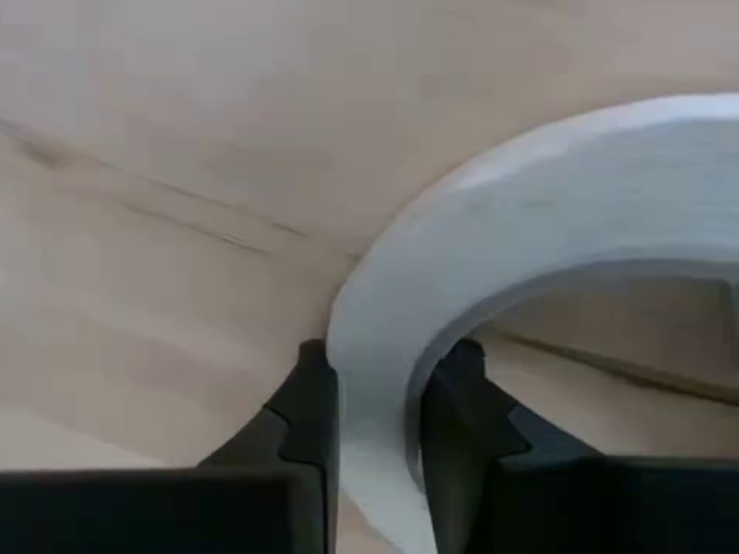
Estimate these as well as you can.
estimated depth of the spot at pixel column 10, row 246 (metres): 0.107
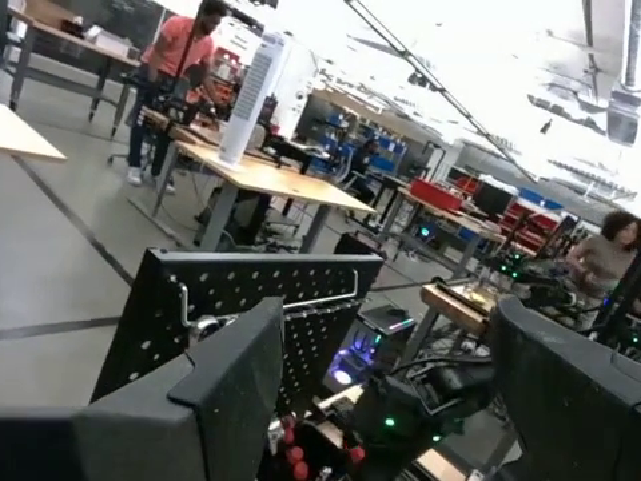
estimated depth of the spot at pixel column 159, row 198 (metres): 3.894
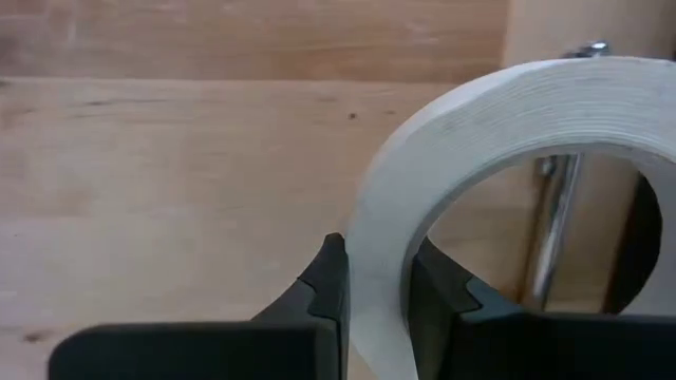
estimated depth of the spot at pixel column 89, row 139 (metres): 0.108
